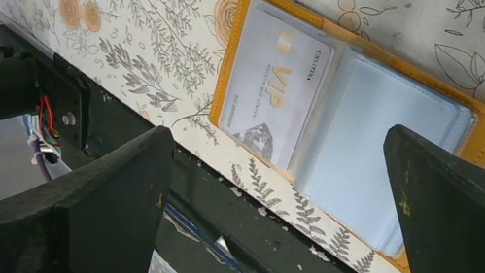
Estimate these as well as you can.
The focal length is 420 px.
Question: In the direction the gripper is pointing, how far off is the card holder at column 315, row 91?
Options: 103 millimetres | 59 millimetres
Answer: 59 millimetres

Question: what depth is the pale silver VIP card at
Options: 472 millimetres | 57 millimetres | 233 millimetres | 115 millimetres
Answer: 233 millimetres

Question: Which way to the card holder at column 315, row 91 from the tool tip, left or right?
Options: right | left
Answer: right

